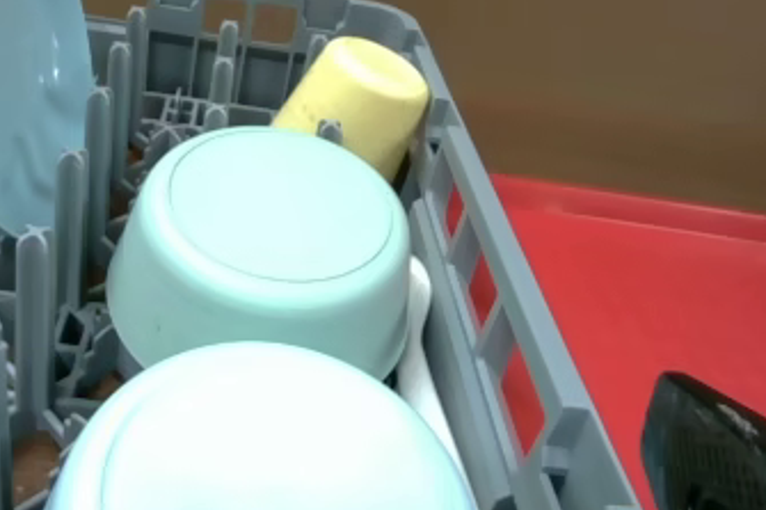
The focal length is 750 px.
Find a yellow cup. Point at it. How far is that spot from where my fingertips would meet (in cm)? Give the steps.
Where the fingertips would meet: pixel (283, 410), depth ~ 9.5 cm
Yellow cup: pixel (362, 90), depth ~ 34.7 cm
Forward = object depth - fingertip depth = 34.7 - 9.5 = 25.2 cm
Right of the fingertips ~ 3.4 cm
Down from the fingertips ~ -6.0 cm
Distance = sqrt(forward**2 + right**2 + down**2) = sqrt(25.2**2 + 3.4**2 + (-6.0)**2) = 26.1 cm
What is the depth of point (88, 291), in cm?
32.5
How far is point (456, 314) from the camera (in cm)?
28.8
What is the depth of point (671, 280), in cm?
42.8
